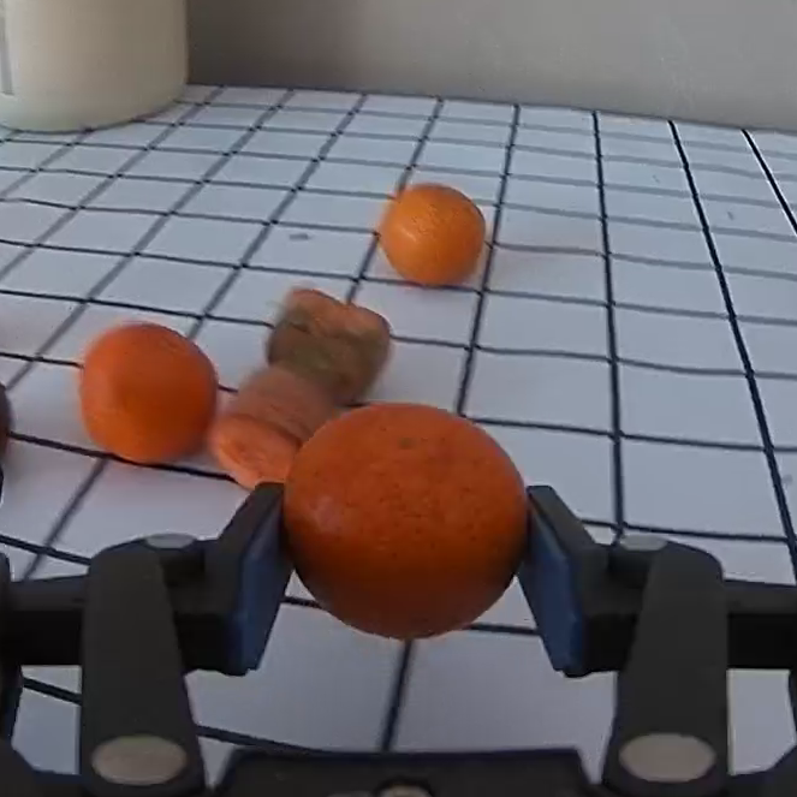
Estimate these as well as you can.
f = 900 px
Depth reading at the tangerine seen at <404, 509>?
approx. 4.9 inches

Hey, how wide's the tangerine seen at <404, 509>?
approx. 1.4 inches

